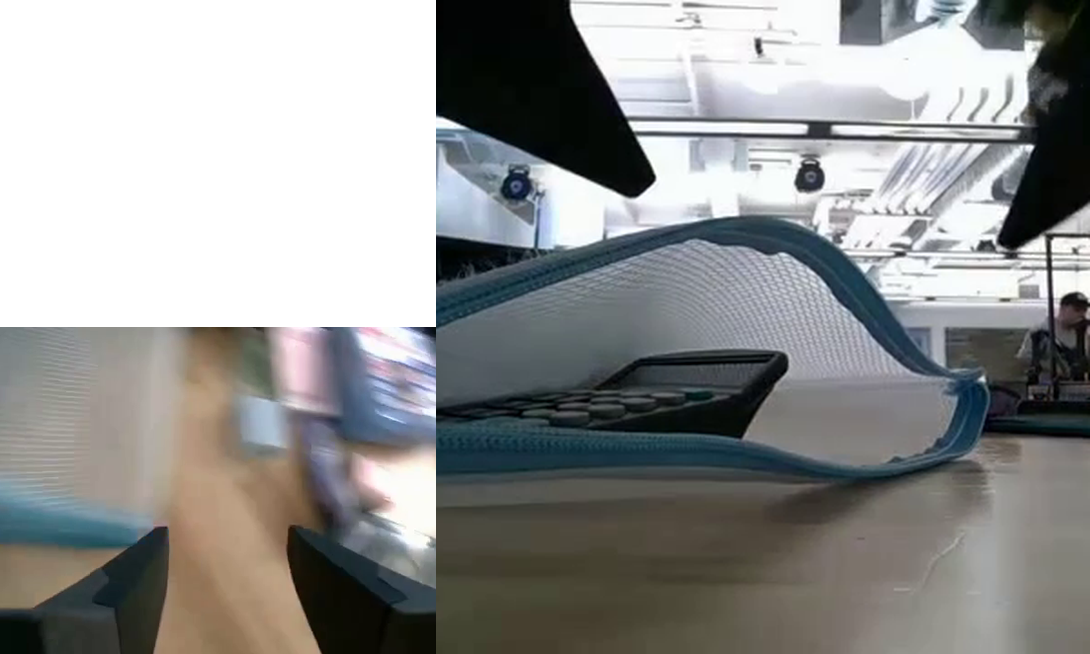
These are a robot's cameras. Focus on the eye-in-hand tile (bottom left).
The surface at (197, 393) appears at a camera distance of 269 millimetres.
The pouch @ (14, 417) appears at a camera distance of 197 millimetres.
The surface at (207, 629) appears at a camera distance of 206 millimetres.
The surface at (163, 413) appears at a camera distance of 247 millimetres.
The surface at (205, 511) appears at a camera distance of 234 millimetres.
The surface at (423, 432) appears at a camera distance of 316 millimetres.
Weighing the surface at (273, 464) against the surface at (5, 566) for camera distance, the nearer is the surface at (5, 566).
